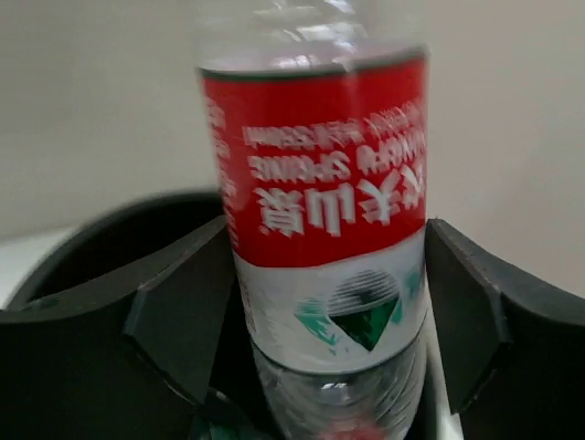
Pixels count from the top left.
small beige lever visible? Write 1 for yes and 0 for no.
0

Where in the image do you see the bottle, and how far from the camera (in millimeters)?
(321,187), 110 millimetres

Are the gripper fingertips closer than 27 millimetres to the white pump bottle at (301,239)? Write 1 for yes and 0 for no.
I can't answer that: there isn't a white pump bottle in the photo.

